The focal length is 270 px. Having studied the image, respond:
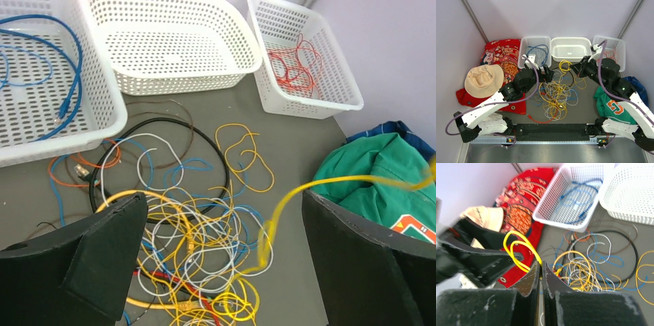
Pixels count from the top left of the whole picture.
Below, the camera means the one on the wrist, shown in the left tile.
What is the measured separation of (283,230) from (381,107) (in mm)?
428

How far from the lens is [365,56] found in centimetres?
68.4

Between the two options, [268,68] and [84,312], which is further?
[268,68]

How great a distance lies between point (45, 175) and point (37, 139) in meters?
0.063

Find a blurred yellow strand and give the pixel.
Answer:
[340, 179]

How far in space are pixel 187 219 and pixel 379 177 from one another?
36.5 cm

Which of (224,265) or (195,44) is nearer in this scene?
(224,265)

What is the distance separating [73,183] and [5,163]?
90 mm

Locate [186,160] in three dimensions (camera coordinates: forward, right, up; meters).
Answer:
(0.509, -0.067, 0.005)

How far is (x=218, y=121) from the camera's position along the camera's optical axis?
0.582 meters

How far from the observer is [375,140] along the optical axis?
0.522 m

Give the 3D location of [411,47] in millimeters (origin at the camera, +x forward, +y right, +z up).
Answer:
(597, 432, 265)

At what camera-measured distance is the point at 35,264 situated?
6.3 centimetres

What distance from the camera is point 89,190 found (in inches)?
16.33

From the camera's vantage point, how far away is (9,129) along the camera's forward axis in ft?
1.341

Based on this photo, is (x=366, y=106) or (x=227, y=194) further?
(x=366, y=106)

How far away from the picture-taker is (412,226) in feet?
1.534

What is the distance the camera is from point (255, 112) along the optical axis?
2.088 ft
